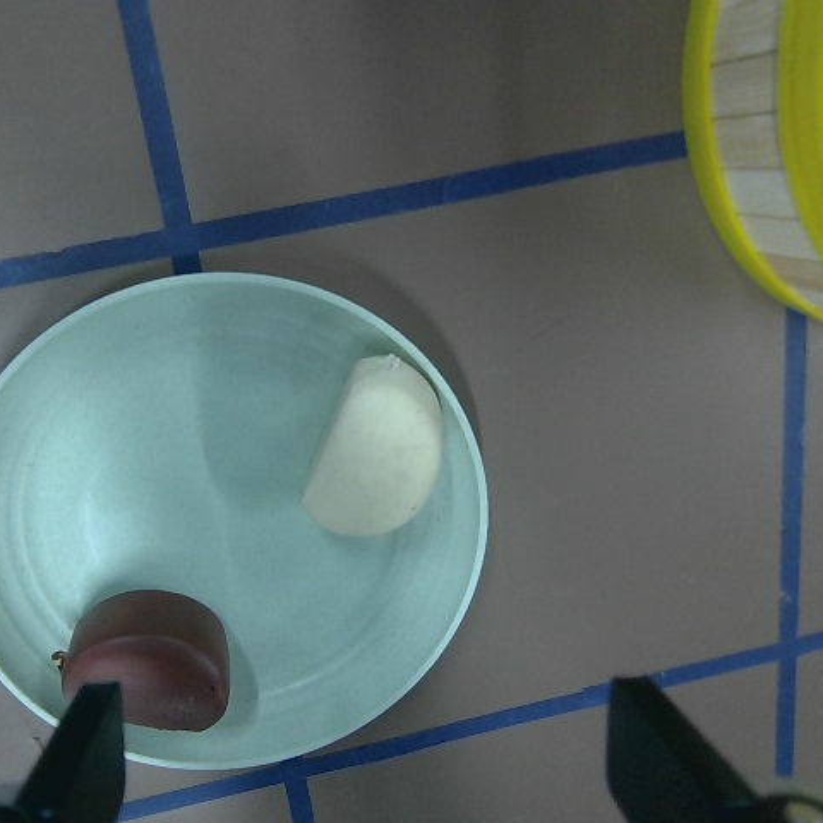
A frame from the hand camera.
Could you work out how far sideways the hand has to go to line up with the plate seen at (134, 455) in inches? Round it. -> Left by 3 in
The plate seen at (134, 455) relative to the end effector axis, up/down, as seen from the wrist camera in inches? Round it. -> Up by 1 in
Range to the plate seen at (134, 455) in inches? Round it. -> 12 in
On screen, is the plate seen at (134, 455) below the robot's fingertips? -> No
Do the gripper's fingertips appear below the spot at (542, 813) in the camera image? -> No
